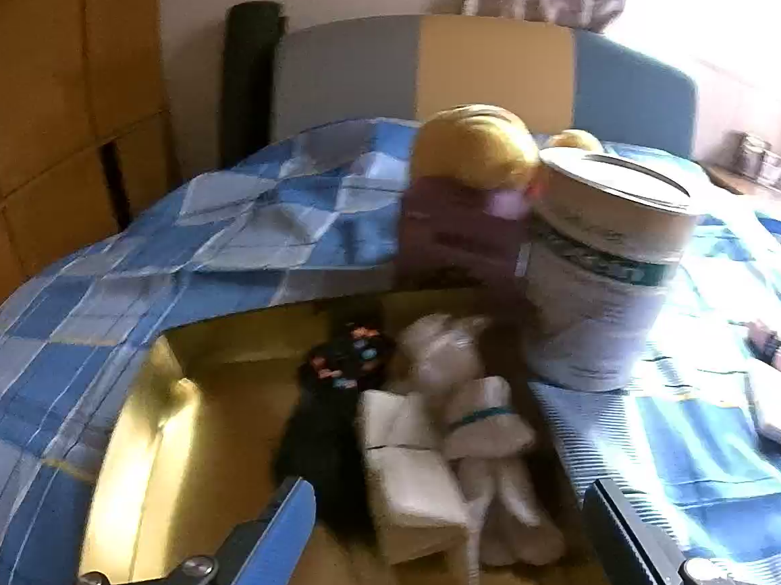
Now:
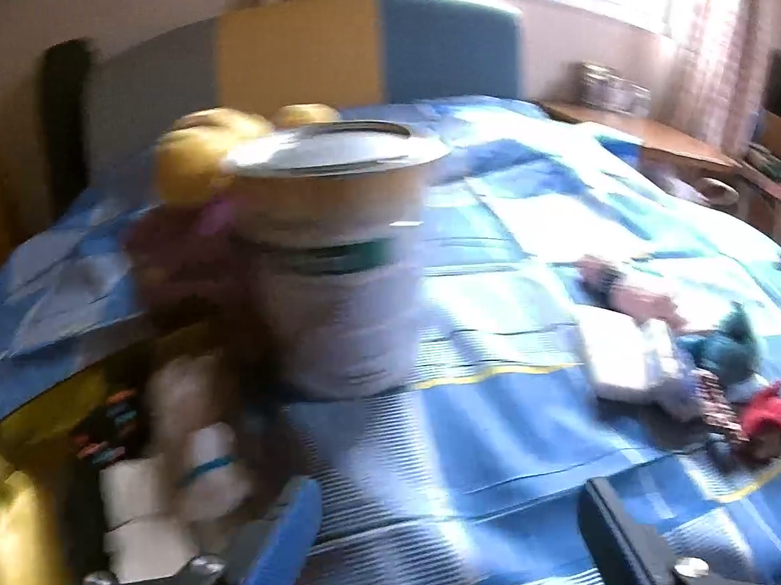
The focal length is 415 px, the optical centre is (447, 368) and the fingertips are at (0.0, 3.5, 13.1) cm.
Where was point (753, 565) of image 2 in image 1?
out of view
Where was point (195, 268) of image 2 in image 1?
[468, 241]
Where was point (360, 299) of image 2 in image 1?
[630, 307]
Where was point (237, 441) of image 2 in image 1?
[511, 397]
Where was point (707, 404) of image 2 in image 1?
out of view
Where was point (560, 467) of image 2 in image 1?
[736, 480]
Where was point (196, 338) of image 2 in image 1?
[460, 301]
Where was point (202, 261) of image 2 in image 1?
[478, 236]
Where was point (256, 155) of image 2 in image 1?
[568, 163]
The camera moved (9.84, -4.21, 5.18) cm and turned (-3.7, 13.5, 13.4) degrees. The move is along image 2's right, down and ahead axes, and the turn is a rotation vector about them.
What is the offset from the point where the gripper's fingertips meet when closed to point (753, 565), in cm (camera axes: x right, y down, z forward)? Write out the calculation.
Same point in image 1: out of view, so can't triangulate
Depth: about 19.4 cm
Right of the camera: about 20.2 cm
Down from the camera: about 13.0 cm
Offset = (right, down, depth) - fingertips = (20.2, 13.0, 19.4) - (0.0, 3.5, 13.1) = (20.2, 9.5, 6.3) cm
Is that point where the fingertips would close? no
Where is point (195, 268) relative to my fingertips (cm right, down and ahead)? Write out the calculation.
Same point in image 1: (468, 241)
Lens distortion: too large to triangulate
Depth: about 23.9 cm
Right of the camera: about -17.2 cm
Down from the camera: about -6.8 cm
Offset = (right, down, depth) - fingertips = (-17.2, -6.8, 23.9) - (0.0, 3.5, 13.1) = (-17.2, -10.3, 10.8) cm
Is that point where the fingertips would close? no
